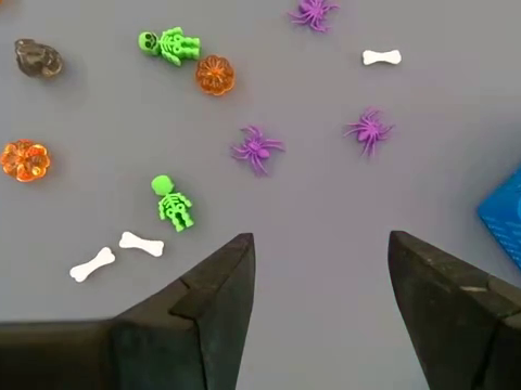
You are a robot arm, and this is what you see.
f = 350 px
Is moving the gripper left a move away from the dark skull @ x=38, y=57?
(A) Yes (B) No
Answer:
(B) No
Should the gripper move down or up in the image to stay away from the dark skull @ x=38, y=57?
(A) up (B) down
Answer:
(B) down
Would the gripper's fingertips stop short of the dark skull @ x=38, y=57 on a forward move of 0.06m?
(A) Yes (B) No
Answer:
(A) Yes
